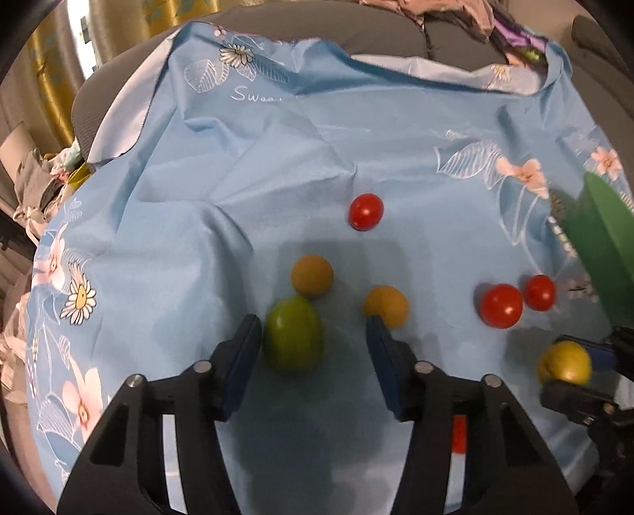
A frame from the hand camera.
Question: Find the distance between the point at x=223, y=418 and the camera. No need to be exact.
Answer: 6 cm

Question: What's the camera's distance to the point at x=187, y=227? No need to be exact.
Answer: 15 cm

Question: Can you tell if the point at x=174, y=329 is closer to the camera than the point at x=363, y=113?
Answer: yes

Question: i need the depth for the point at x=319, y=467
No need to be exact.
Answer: 10 cm

